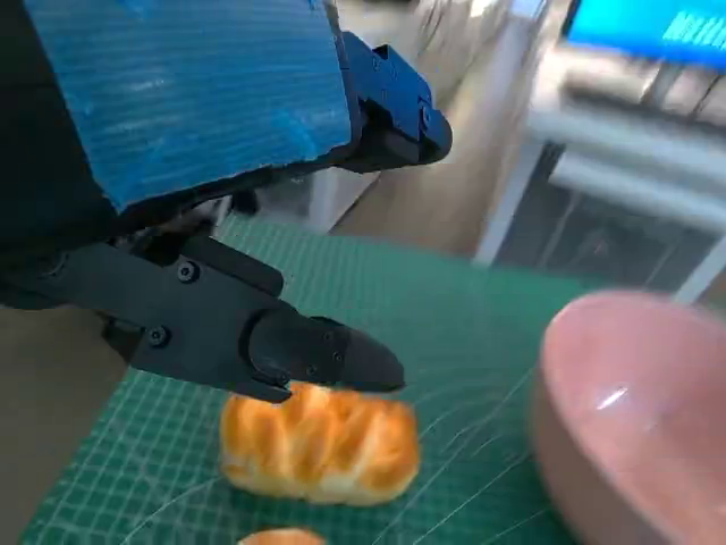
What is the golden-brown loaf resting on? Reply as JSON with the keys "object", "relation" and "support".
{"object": "loaf", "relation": "on", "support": "green mat"}

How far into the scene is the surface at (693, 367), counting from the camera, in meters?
0.312 m

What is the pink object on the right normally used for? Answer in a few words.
Holding food

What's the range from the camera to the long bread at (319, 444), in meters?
0.226 m

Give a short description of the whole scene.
A black gripper with blue covering on its upper part reaches in from the left over a table with a green gridded surface. A braided-looking loaf lies below it and a pink bowl stands to the right. The background is a blurry room with a bright blue screen at the top right.

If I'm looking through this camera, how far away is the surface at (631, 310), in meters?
0.314 m

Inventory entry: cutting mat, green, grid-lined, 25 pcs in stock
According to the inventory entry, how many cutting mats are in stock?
There are 25 pcs in stock.

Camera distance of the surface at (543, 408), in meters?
0.226 m

